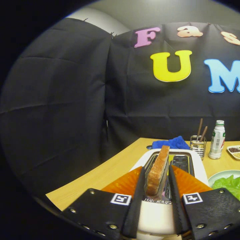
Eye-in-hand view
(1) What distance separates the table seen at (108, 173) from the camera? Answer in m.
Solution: Around 0.404 meters.
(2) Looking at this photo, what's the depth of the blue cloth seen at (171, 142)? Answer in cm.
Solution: Maybe 47.4 centimeters.
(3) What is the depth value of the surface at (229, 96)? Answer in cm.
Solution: I'd estimate 41.2 centimeters.
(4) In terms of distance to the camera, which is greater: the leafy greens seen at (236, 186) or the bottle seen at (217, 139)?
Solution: The bottle, by depth.
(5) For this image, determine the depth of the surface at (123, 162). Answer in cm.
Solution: Close to 47.8 centimeters.
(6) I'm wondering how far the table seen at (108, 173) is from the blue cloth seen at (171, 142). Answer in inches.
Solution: roughly 13.3 inches
